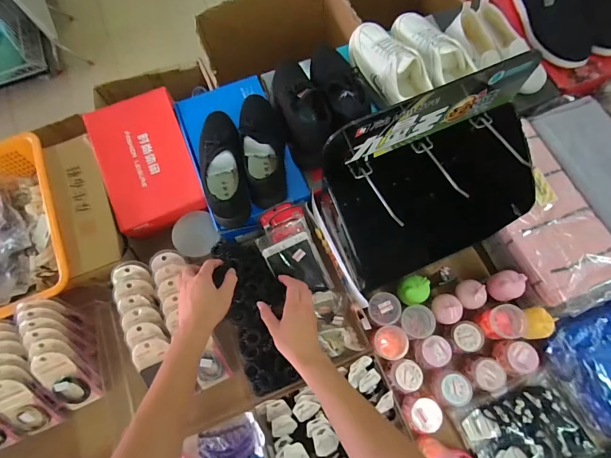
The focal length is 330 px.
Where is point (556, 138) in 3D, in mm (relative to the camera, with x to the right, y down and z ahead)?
(536, -194, 709)

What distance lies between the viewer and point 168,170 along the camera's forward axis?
2.354 ft

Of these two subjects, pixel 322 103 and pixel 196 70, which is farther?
pixel 196 70

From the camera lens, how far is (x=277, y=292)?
655 millimetres

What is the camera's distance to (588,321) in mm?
592

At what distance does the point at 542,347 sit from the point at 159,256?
749 millimetres

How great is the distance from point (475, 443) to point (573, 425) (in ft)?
0.568

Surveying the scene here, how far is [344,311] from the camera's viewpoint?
2.242 ft

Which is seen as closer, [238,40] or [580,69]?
[580,69]

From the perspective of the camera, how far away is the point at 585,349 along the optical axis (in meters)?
0.585

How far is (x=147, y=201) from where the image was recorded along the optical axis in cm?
70.4

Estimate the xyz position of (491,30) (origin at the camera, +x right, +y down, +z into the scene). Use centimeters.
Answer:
(43.0, -45.9, 76.8)

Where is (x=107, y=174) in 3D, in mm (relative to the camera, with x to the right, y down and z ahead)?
(-418, -115, 699)

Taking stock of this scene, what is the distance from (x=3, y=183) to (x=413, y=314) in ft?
3.042

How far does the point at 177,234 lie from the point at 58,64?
2276 mm

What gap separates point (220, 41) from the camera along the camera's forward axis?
118.9cm

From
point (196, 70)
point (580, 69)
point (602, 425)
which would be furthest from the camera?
point (196, 70)

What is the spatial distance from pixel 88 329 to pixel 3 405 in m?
0.172

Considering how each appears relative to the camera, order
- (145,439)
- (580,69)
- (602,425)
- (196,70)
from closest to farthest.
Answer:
(145,439), (602,425), (580,69), (196,70)

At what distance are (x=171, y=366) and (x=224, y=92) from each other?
0.595m

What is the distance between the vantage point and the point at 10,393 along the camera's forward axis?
1.976 feet

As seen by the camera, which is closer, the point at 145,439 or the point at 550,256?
the point at 145,439

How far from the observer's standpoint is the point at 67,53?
7.148 ft
